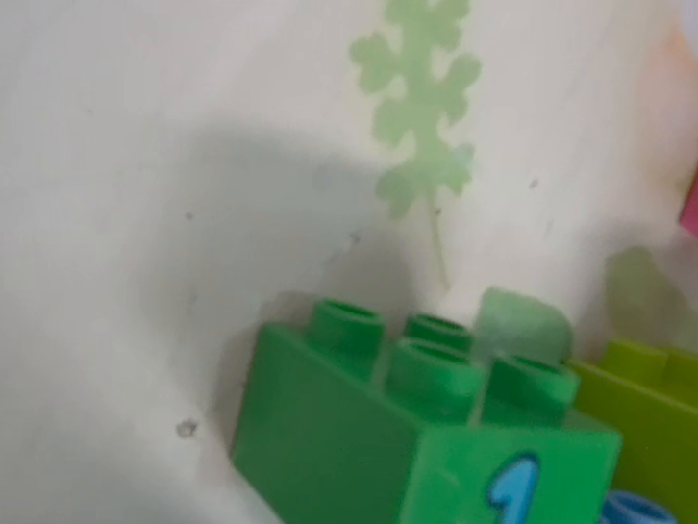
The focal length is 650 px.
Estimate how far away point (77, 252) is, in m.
0.073
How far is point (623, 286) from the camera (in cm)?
12.2
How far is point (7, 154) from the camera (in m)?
0.067
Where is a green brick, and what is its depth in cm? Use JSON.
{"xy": [380, 436], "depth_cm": 6.6}
